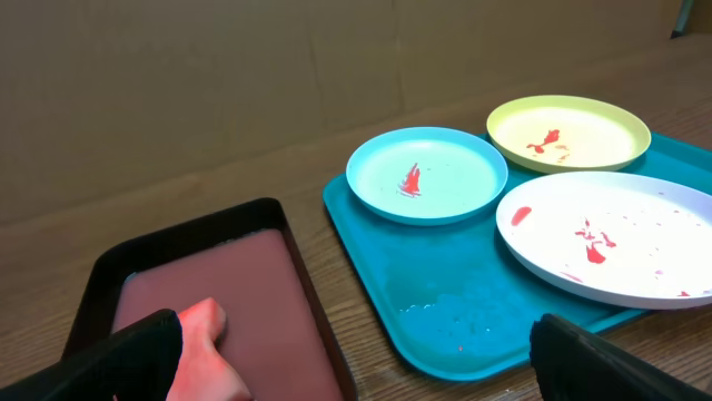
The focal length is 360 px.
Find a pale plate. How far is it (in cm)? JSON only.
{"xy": [426, 173], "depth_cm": 44.3}
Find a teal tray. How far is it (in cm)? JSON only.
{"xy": [461, 301], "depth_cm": 29.7}
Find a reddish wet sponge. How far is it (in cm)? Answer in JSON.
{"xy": [206, 382], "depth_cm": 23.8}
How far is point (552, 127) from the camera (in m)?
0.493
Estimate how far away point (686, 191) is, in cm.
33.2
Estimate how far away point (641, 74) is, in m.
0.651
